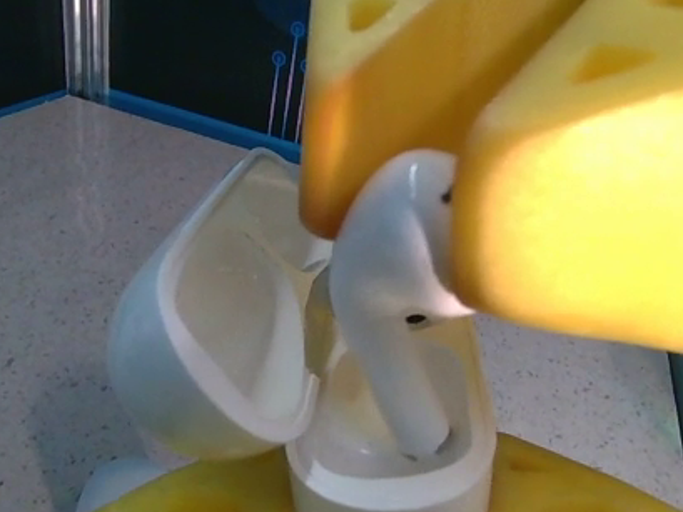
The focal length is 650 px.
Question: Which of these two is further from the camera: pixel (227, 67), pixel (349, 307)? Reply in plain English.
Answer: Depth comparison of pixel (227, 67) and pixel (349, 307): the farther is pixel (227, 67).

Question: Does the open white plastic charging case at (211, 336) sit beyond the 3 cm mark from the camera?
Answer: yes

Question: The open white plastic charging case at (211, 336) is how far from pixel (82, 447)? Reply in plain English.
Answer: Measured in 3D, the distance from pixel (82, 447) to the open white plastic charging case at (211, 336) is 34.3 cm.

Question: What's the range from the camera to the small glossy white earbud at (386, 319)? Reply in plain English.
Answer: The picture puts the small glossy white earbud at (386, 319) at a depth of 5.5 cm.

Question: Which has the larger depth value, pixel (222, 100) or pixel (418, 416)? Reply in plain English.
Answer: Between pixel (222, 100) and pixel (418, 416), the one lying at greater depth is pixel (222, 100).

